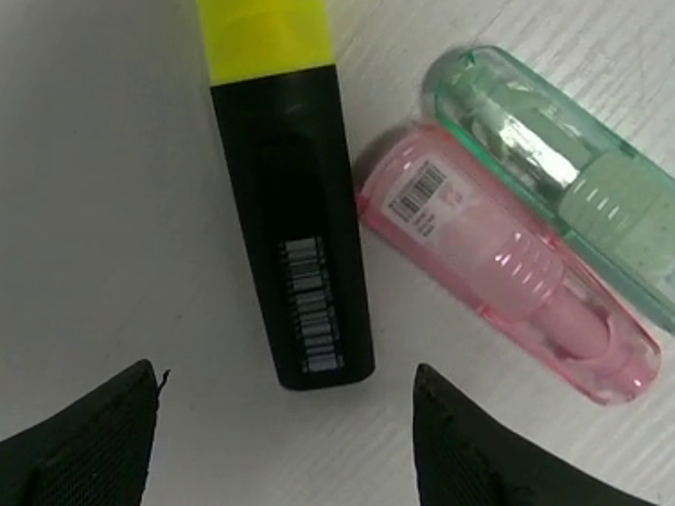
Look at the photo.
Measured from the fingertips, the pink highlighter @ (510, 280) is 6cm away.
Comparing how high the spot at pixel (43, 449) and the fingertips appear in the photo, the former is lower.
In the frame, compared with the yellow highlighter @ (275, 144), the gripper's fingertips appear lower.
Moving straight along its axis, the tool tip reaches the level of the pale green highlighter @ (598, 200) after 3cm.
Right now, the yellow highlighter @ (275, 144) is 5cm from the gripper tips.
